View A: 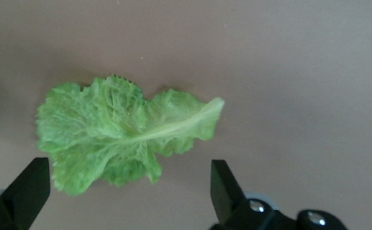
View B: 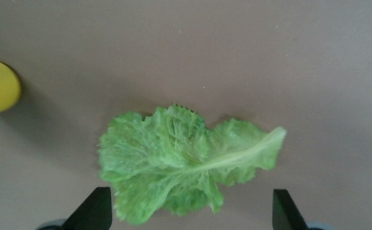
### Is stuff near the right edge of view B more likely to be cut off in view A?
No

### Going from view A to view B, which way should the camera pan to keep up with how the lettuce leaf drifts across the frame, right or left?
Right

